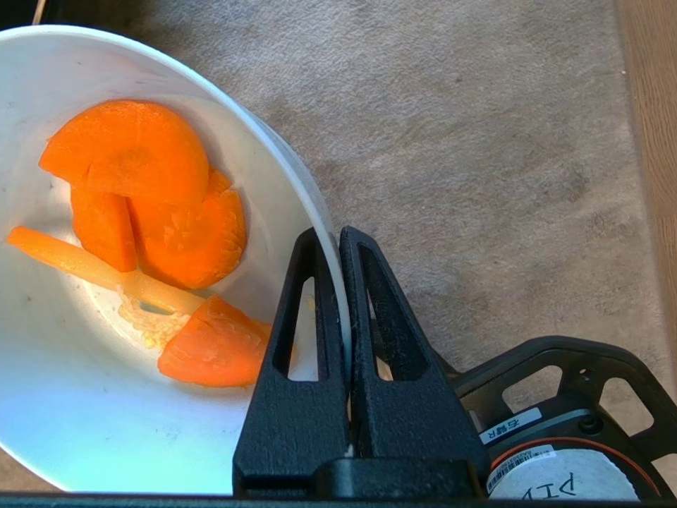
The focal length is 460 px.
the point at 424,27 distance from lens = 68.4 centimetres
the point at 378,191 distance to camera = 75.0 centimetres
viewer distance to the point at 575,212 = 74.8 centimetres
